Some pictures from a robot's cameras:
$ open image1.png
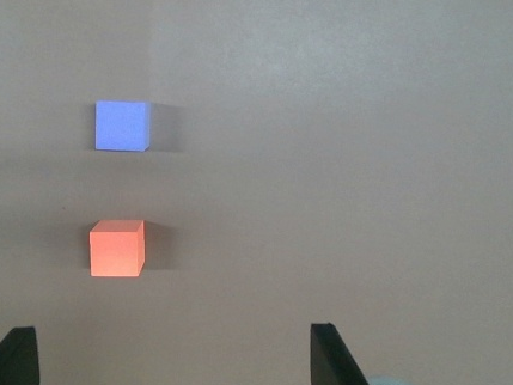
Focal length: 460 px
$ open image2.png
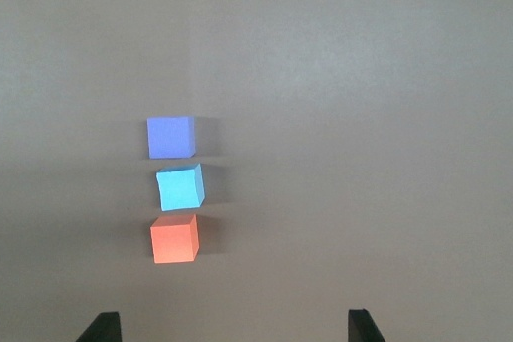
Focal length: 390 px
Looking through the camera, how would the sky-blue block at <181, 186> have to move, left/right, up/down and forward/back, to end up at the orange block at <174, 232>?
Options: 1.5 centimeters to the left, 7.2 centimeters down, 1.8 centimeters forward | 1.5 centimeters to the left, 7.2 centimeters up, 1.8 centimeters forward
1.5 centimeters to the left, 7.2 centimeters down, 1.8 centimeters forward

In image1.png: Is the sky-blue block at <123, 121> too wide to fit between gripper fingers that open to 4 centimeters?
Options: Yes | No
Yes

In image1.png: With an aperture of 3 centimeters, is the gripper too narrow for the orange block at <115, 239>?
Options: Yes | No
Yes

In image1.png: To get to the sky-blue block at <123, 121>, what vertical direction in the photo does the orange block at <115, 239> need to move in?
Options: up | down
up

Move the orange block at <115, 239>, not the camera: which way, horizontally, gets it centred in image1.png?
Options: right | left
right

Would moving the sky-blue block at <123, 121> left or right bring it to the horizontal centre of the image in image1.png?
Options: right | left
right

